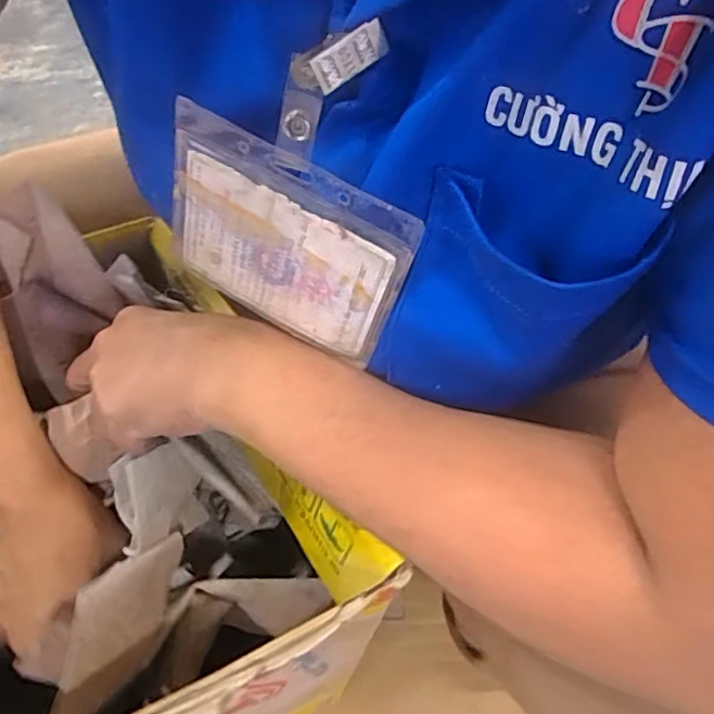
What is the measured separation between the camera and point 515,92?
17.6 cm

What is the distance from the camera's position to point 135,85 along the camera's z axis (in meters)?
0.25

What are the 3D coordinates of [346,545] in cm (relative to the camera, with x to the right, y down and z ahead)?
(-0.6, 8.7, 29.7)

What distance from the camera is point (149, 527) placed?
30.9 centimetres

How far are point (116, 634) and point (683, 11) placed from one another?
0.31 m

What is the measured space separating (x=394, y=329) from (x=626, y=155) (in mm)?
105

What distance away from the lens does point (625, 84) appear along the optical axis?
0.16m

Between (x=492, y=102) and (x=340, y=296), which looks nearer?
(x=492, y=102)

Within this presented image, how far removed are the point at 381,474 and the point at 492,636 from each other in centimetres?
12.6

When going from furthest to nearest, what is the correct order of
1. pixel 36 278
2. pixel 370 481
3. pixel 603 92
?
pixel 36 278 → pixel 370 481 → pixel 603 92

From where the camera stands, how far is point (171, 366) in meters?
0.28

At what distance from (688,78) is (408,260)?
98 mm

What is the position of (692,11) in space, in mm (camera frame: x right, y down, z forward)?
(76, -79, 141)

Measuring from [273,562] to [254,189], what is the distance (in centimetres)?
30.1

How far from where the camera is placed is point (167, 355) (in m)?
0.28

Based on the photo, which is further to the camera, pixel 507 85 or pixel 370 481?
pixel 370 481

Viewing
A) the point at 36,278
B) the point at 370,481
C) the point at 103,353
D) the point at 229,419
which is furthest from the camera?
the point at 36,278

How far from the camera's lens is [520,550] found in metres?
0.21

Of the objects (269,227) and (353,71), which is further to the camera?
(269,227)

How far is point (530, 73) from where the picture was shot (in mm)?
170

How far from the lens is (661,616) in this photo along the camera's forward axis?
18.9 centimetres

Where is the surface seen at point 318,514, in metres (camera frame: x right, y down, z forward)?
(-0.020, 0.077, 0.314)

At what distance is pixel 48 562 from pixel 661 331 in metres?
0.28
